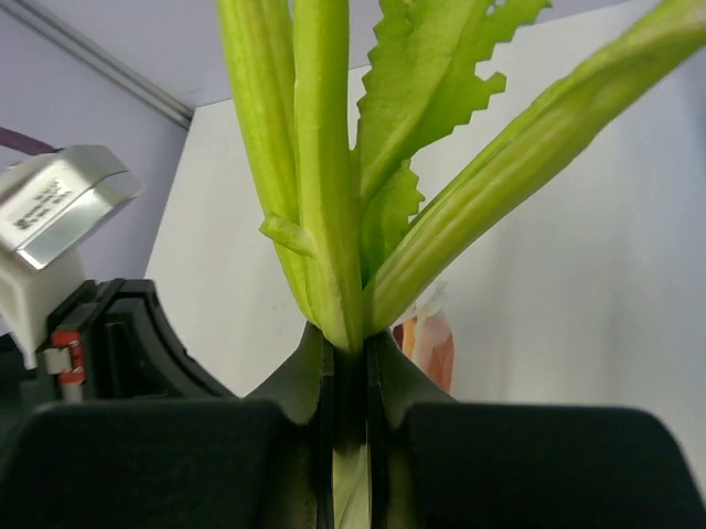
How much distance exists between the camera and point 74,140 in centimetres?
68.9

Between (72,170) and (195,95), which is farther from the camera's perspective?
(195,95)

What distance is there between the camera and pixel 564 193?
1.383 feet

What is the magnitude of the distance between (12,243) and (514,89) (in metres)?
0.487

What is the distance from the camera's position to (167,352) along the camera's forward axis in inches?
7.30

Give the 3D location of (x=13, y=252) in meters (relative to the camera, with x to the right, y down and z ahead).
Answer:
(-0.114, -0.005, 0.142)

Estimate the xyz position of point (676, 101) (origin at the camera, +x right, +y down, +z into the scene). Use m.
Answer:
(0.293, -0.154, 0.392)

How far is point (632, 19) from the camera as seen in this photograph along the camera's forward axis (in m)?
0.431

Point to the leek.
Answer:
(325,198)

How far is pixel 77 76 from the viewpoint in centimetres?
68.7

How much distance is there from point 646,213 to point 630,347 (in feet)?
0.397

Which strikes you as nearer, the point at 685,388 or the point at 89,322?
the point at 89,322

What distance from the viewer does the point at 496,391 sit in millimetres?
400

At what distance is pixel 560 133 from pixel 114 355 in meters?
0.166

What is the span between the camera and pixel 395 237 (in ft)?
0.378

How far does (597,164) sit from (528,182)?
1.234 feet

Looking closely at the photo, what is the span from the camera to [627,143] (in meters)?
0.404

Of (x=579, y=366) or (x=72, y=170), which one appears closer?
(x=72, y=170)
